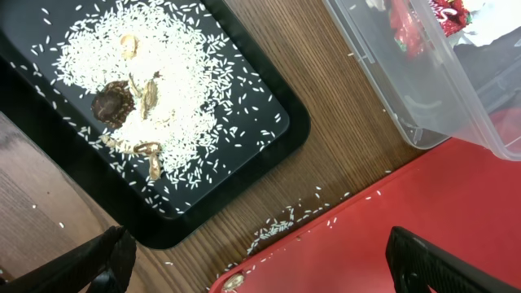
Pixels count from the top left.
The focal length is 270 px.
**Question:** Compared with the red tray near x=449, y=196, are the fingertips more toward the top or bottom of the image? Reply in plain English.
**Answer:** The fingertips are nearer the bottom of the image than the red tray near x=449, y=196.

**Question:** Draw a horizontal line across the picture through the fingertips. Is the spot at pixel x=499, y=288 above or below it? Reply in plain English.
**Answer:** The spot at pixel x=499, y=288 appears below the fingertips in the picture.

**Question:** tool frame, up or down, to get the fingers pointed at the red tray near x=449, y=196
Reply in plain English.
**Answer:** It's down.

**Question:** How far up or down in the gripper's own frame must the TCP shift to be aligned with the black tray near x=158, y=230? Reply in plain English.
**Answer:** It's 0.113 metres down in the gripper's frame.

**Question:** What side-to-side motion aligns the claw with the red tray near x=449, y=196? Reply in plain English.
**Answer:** Approximately 0.213 metres right.

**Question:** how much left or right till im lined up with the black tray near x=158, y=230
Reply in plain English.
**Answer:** Estimate: 0.099 metres left.

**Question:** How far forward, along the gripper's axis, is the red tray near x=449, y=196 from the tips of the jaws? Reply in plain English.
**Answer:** 0.170 metres along the approach axis.

